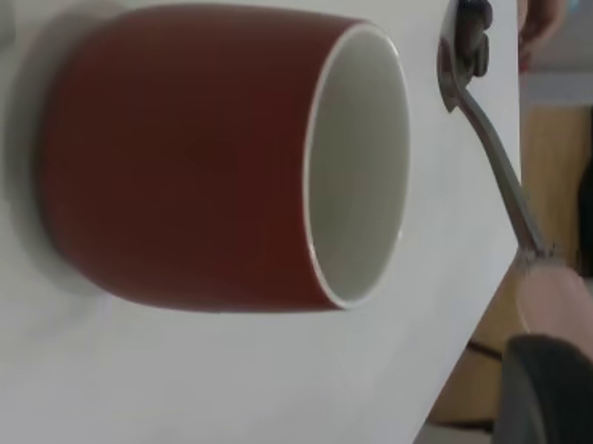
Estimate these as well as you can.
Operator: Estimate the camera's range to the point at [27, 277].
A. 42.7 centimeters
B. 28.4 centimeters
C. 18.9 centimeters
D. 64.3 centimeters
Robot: B
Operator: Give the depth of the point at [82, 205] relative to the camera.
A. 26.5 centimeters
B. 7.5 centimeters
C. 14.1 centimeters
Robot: A
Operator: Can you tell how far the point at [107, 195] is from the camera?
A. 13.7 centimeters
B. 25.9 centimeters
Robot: B
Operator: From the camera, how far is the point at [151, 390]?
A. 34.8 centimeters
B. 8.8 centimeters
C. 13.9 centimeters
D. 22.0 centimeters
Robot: A
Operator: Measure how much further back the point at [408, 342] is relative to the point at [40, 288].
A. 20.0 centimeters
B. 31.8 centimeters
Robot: B
